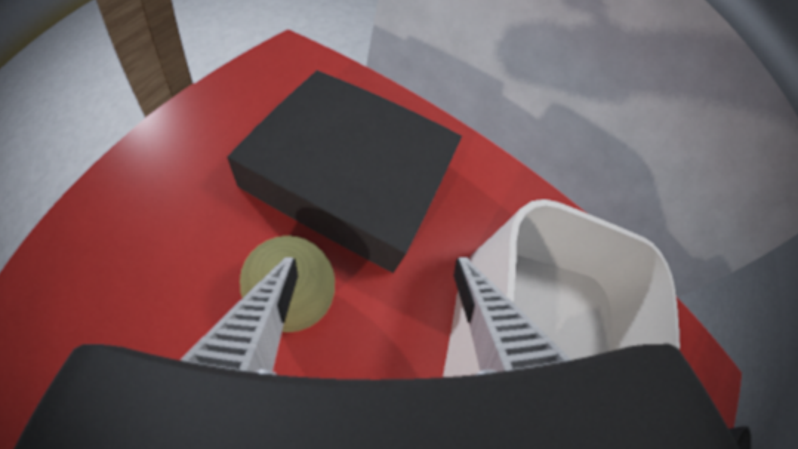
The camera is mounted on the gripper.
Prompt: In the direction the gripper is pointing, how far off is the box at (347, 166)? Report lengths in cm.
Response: 15.7 cm.

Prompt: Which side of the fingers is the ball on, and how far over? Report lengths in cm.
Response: Left by 4.0 cm.

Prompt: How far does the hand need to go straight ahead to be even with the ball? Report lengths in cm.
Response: 6.5 cm.

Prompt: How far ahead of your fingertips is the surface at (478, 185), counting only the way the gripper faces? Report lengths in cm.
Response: 21.7 cm.

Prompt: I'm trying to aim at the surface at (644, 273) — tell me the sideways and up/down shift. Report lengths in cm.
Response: Right by 26.1 cm, then down by 9.5 cm.

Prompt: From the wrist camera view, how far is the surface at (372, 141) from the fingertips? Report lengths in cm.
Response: 18.3 cm.

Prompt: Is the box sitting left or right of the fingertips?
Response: Left.

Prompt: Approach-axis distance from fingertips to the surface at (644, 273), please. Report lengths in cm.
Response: 9.6 cm.

